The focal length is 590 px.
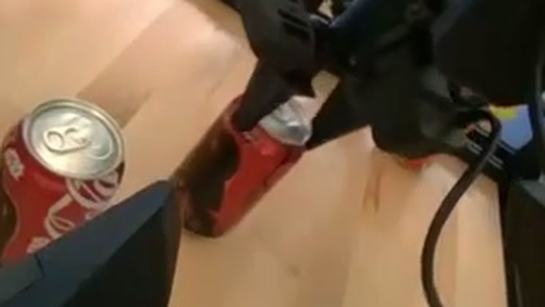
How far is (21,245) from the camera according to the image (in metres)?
0.333

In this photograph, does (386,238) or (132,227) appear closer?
(132,227)

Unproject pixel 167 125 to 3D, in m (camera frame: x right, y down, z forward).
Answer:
(-0.094, -0.026, 0.537)

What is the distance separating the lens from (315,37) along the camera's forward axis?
0.332 m

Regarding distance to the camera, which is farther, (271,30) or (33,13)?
(33,13)

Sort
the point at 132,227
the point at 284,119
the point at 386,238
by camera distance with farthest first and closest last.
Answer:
the point at 386,238 → the point at 284,119 → the point at 132,227

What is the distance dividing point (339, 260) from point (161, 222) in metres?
0.462

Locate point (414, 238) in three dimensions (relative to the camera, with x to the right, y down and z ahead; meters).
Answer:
(0.146, 0.086, 0.614)

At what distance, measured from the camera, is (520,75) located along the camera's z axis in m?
0.259

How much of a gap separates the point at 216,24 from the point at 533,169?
0.433 metres

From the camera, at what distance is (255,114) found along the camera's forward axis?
38.7cm

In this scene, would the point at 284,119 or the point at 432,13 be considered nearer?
the point at 432,13

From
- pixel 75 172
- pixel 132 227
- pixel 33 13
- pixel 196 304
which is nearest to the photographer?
pixel 132 227

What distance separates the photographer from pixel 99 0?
1.964 feet

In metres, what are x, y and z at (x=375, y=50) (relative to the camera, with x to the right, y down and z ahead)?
(0.060, -0.060, 0.340)

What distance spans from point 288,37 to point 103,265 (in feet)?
0.824

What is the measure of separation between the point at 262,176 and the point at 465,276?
307mm

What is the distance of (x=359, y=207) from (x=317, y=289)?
0.124 meters

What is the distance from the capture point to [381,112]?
34.5 cm

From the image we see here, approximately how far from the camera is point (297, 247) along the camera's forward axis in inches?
20.65

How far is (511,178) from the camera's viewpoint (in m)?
0.764

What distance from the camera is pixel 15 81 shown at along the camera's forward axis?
481 millimetres

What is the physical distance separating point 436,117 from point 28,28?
0.379 m
